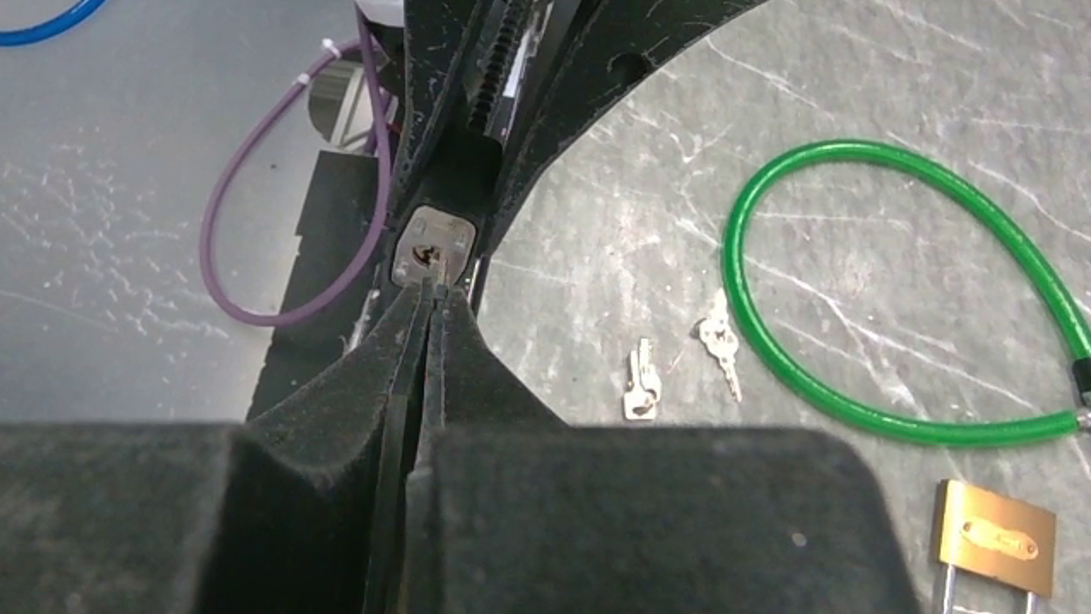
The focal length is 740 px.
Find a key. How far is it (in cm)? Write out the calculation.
Location: (712, 330)
Edge pixels: (710, 310), (736, 401)
Size in the image = √((736 − 710)² + (401 − 310)²) = 95 px
True size ≈ 5.7 cm
Depth = focal length × true size / size in the image = 740 × 5.7 / 95 = 44.4 cm
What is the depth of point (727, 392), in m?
0.456
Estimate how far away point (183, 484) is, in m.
0.032
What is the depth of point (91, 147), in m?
0.549
